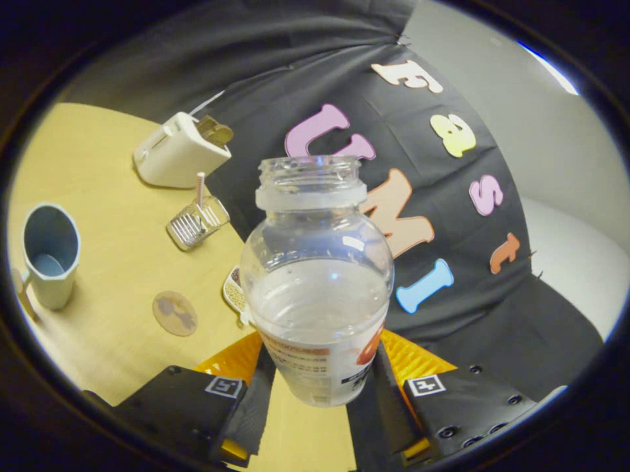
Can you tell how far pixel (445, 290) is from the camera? Roughly 81.4cm.
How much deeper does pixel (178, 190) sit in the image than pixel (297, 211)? 39.3cm.
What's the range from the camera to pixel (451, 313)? About 80.8cm.
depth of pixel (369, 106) Close to 71.9cm.
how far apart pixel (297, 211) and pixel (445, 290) Around 99.0cm, point to point.
